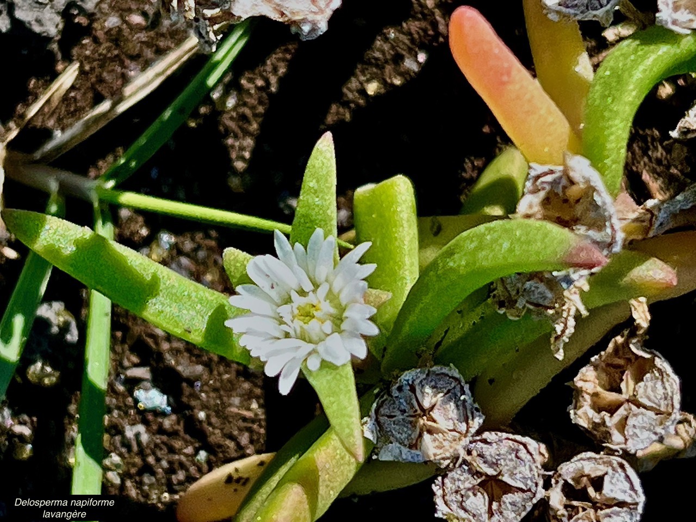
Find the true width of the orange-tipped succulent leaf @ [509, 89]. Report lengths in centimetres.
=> A grasp on the orange-tipped succulent leaf @ [509, 89] requires a jaw opening of about 0.3 cm.
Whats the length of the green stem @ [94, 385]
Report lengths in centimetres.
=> The length of the green stem @ [94, 385] is about 2.1 cm.
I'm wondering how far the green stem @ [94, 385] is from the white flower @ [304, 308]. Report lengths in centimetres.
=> Going straight from the white flower @ [304, 308] to the green stem @ [94, 385] covers 2.0 cm.
